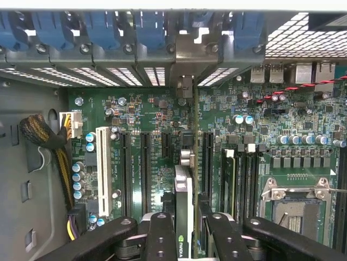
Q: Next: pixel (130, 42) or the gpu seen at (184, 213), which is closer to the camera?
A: Pixel (130, 42).
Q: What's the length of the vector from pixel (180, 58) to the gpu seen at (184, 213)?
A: 100 millimetres.
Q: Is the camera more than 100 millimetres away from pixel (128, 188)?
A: Yes.
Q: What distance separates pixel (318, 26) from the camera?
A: 84 millimetres.
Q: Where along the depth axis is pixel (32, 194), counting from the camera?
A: 164 millimetres.
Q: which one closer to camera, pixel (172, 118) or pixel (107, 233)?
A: Pixel (107, 233).
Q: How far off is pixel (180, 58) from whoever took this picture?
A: 103 millimetres.
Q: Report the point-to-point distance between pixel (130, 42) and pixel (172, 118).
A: 118 millimetres.
